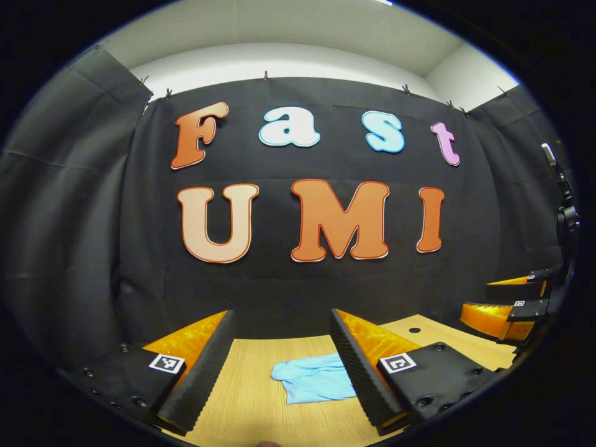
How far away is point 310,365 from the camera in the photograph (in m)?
0.465

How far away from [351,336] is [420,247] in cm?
80.8

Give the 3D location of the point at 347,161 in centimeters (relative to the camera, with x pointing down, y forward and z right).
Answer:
(-27.9, 74.3, 20.0)

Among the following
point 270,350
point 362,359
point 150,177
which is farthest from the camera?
point 150,177

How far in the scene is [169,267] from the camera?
65.5 centimetres

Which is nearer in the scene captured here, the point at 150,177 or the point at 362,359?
the point at 362,359

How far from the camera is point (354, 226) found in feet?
2.355

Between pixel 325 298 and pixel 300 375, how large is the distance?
0.345m

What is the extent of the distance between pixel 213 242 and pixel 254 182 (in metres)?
0.295

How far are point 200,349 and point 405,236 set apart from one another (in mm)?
827

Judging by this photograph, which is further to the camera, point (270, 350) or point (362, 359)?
point (270, 350)

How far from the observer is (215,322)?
114mm

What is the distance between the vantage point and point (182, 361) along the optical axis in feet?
0.184

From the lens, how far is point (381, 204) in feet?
2.410

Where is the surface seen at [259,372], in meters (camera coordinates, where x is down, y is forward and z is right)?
(0.517, 0.437, -0.106)

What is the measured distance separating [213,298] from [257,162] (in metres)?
0.618

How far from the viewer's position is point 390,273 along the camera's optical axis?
72.4 centimetres

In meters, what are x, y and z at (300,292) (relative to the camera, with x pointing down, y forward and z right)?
(0.285, 0.689, 0.011)

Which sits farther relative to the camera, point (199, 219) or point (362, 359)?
point (199, 219)

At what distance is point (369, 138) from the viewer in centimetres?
76.2

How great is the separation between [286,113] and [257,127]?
0.484 ft

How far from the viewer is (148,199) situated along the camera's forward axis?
67.0 cm

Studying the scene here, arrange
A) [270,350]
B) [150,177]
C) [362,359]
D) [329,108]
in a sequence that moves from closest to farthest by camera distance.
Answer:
[362,359] < [270,350] < [150,177] < [329,108]
